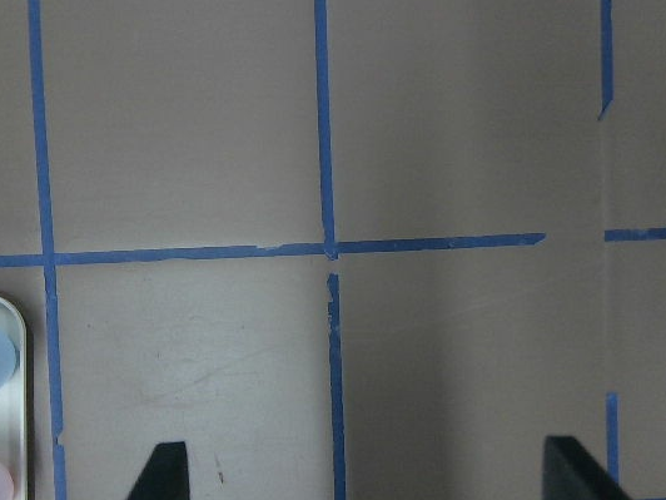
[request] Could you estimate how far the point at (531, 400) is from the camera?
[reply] It's about 0.512 m away.
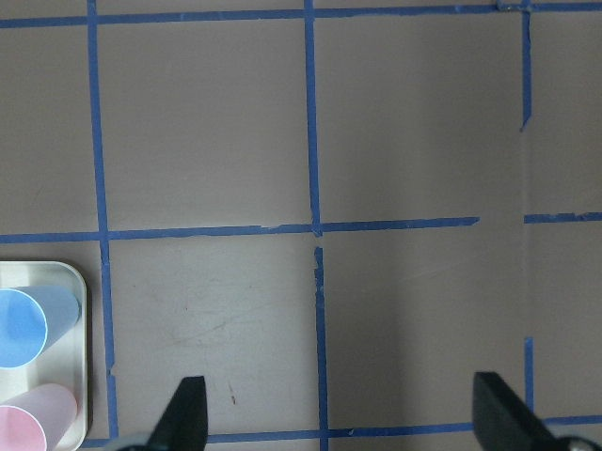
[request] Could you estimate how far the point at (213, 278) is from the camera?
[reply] It's about 0.494 m away.
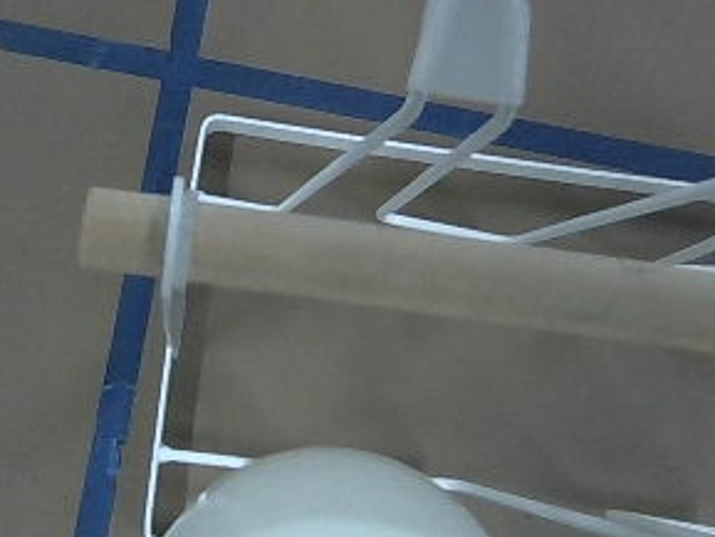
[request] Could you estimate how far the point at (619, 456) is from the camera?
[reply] It's about 0.363 m away.
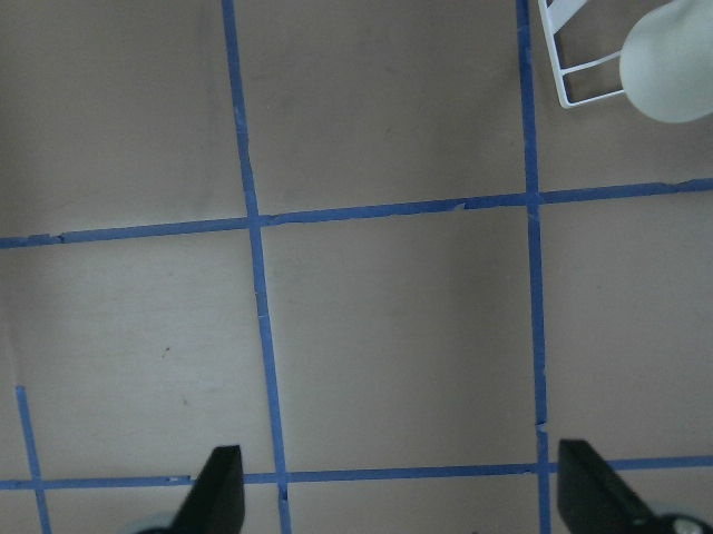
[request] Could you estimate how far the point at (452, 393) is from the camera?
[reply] It's about 0.459 m away.
